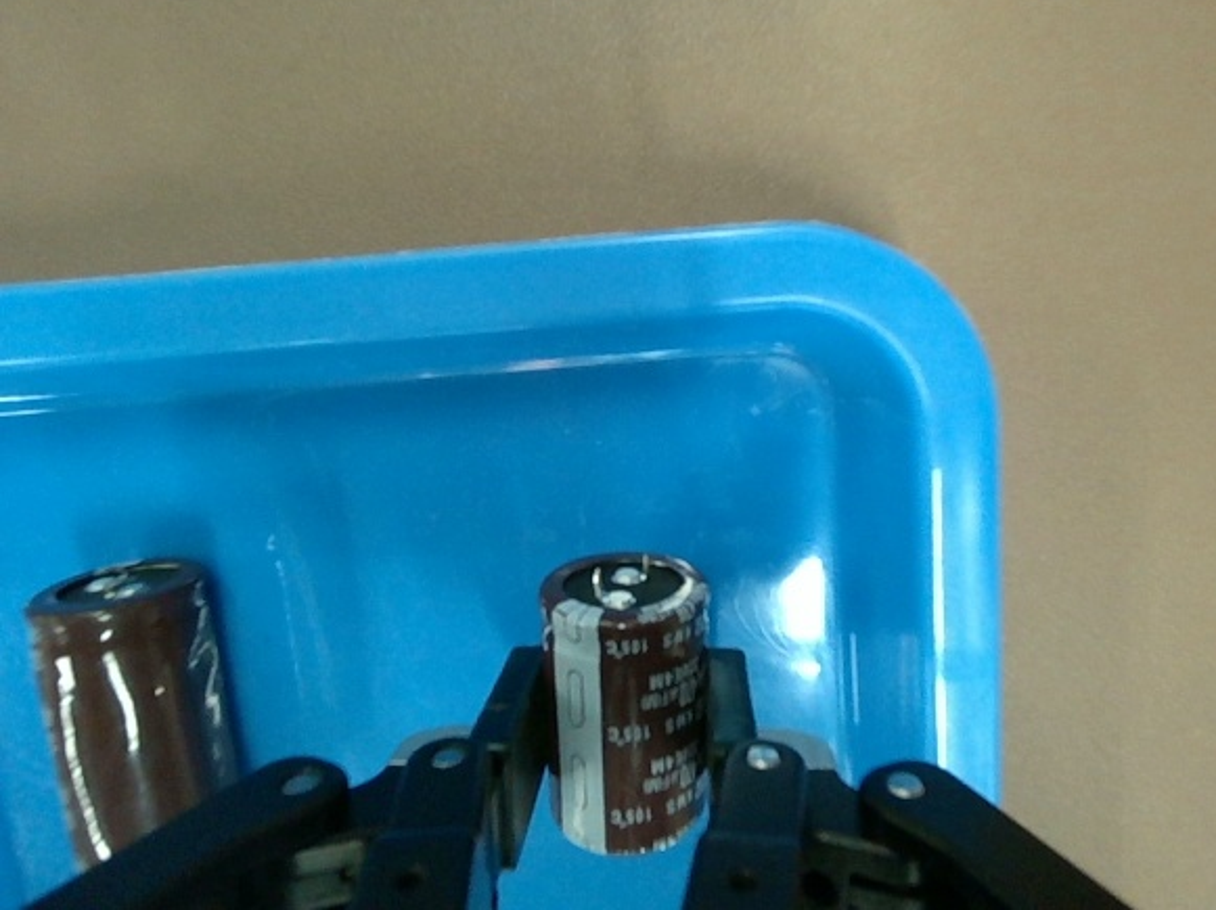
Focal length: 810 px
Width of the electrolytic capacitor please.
~27 millimetres
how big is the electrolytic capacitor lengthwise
~52 millimetres
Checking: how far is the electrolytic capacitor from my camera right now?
~137 millimetres
